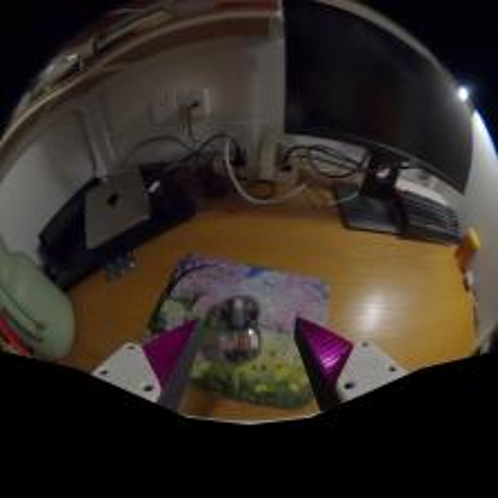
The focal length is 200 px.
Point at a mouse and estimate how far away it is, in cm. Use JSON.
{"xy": [238, 336], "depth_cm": 21.9}
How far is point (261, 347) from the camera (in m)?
0.22
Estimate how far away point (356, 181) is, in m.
0.51
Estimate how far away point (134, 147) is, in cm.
54.8
